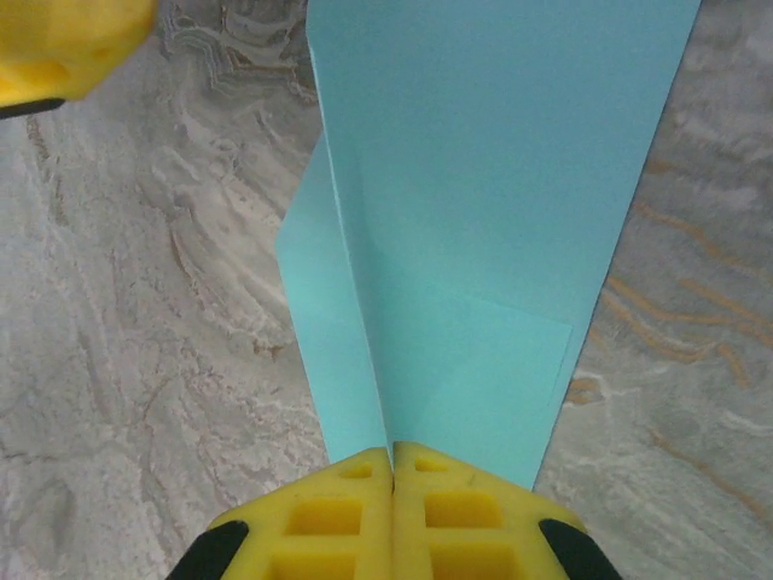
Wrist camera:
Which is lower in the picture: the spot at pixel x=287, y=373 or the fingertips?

the fingertips

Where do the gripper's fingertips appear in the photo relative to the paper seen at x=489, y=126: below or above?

below

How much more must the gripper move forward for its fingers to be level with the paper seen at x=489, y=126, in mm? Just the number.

65

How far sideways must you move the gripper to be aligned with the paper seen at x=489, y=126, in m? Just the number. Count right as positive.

0.027

